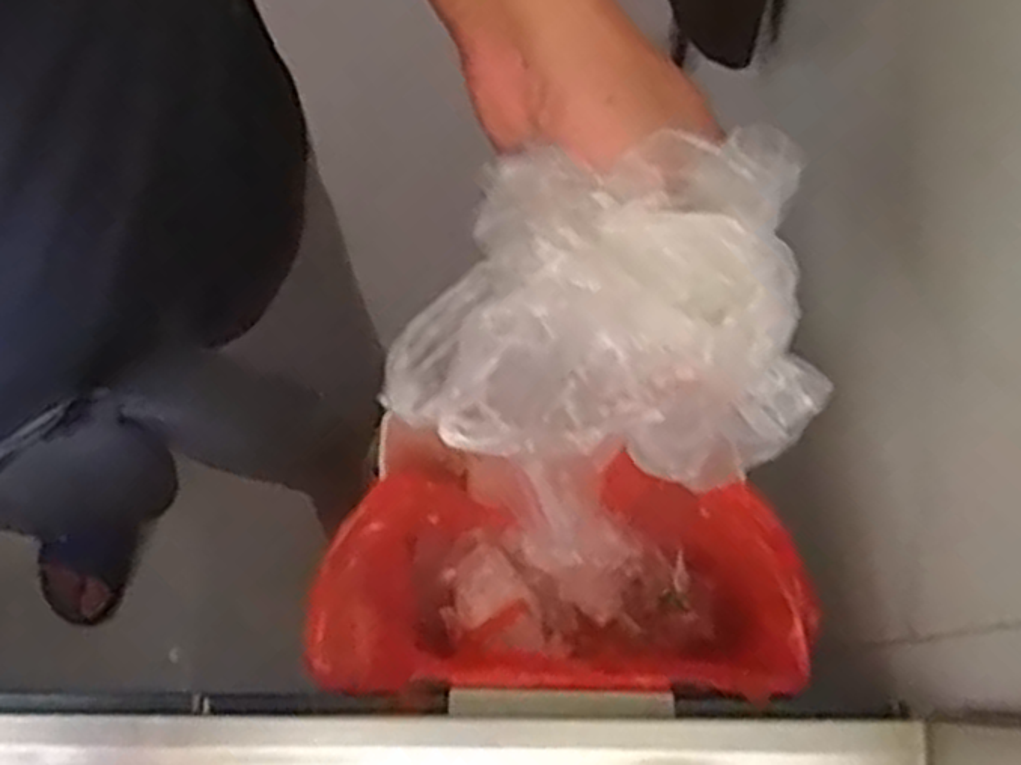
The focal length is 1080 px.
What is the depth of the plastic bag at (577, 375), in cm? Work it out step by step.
Edge pixels: (382, 387), (830, 387)
Real span: about 16.8 cm
Span in pixels = 830 - 382 = 448 px
Distance = focal length * real span / span in pixels = 1080 * 16.8 / 448 = 40.5 cm
